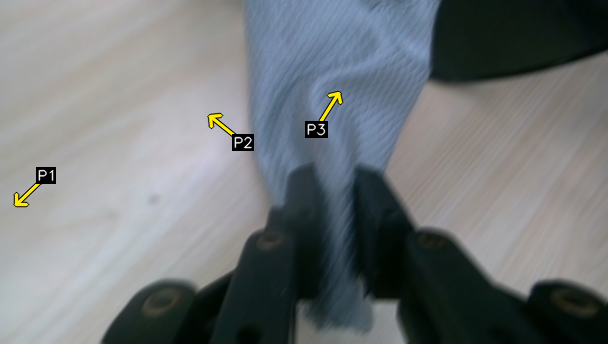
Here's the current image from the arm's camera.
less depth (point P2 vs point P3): point P3
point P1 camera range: 0.109 m
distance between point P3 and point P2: 0.060 m
